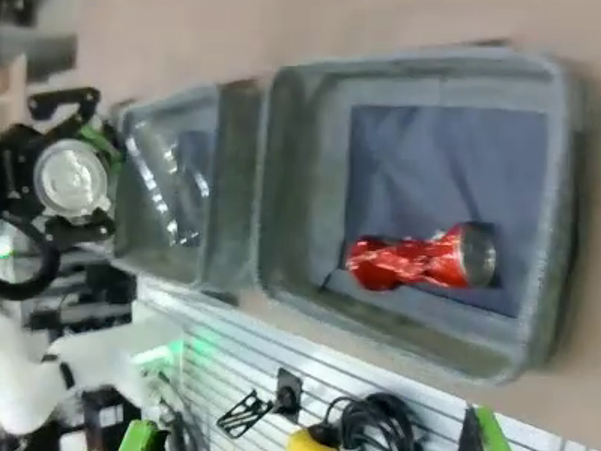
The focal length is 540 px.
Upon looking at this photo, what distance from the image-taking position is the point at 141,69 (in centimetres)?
88.6

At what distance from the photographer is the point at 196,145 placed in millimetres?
759

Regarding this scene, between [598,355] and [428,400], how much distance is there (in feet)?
1.031

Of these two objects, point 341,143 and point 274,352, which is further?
point 274,352

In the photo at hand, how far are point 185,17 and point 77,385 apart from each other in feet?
2.508

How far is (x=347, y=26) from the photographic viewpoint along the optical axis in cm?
54.2

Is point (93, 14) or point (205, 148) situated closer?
point (205, 148)

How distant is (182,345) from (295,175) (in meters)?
0.671

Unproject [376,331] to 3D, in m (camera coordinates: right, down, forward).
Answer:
(0.062, 0.086, 0.436)

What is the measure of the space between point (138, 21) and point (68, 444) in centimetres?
332.8

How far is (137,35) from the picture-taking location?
900mm

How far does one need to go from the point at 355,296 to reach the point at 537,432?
0.842ft

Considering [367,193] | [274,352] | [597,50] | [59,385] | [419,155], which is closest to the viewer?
[597,50]

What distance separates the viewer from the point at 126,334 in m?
1.108

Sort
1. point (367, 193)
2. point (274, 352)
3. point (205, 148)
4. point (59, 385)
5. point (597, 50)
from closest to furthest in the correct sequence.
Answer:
point (597, 50), point (367, 193), point (205, 148), point (274, 352), point (59, 385)

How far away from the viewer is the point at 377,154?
19.91 inches

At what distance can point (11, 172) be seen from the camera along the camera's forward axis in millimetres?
394

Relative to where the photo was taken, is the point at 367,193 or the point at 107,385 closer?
the point at 367,193

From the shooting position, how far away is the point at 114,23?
38.65 inches

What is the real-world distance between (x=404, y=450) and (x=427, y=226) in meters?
0.337

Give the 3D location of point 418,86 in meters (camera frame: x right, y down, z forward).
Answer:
(0.103, -0.123, 0.463)

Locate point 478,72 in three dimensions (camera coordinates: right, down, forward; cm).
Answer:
(13.9, -12.2, 40.6)

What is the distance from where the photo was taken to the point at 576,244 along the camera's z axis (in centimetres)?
36.8
